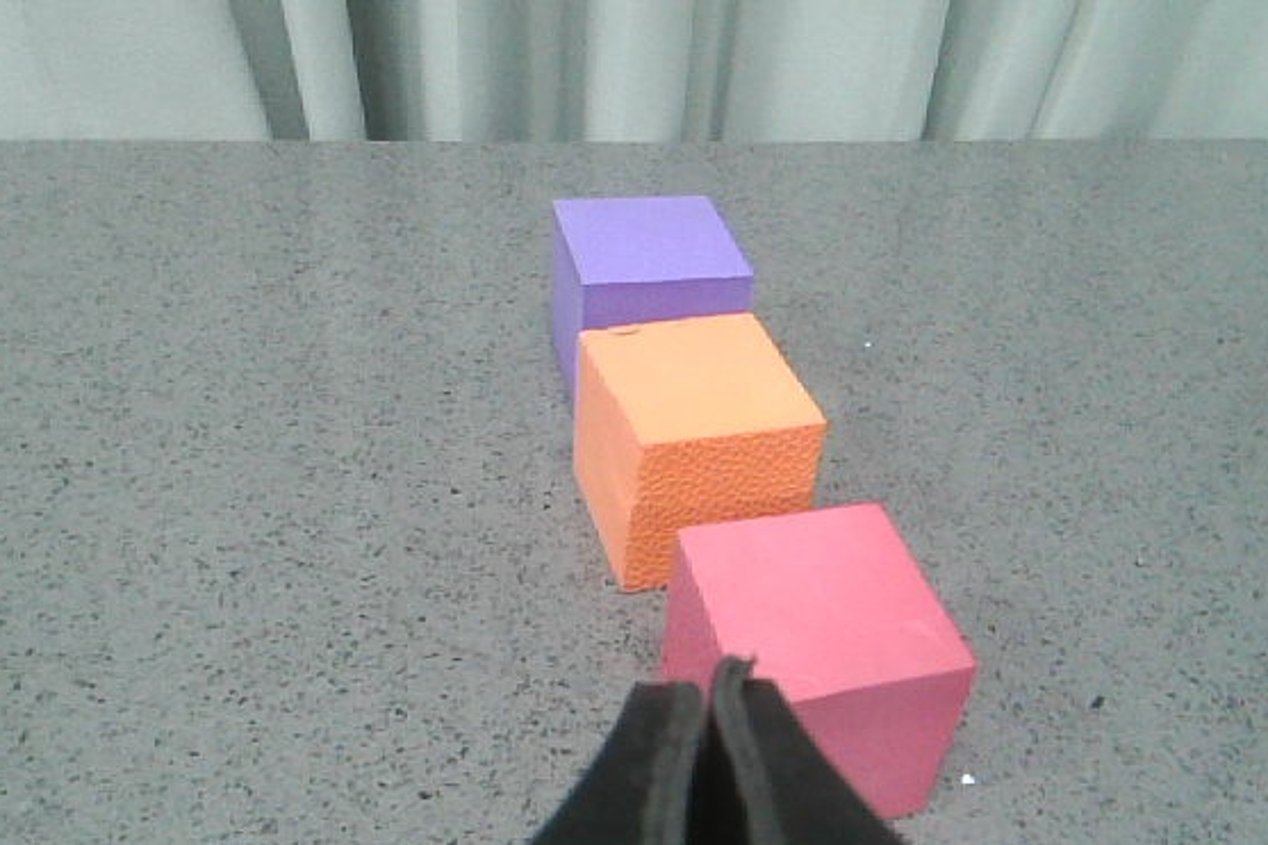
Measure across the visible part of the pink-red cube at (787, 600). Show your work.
Real size ≈ 8.1 cm
Endpoints: (682, 533), (962, 712)
Size in the image = √((962 - 682)² + (712 - 533)²) = 332 px
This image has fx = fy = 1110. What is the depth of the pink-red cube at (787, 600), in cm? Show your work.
Depth = focal length · real size / size in the image = 1110 · 8.1 / 332 = 27.1 cm
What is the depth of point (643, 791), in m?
0.093
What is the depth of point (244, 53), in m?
0.542
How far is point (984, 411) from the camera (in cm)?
44.1
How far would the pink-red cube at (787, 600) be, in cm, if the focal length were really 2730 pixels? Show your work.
Depth = focal length · real size / size in the image = 2730 · 8.1 / 332 = 66.6 cm
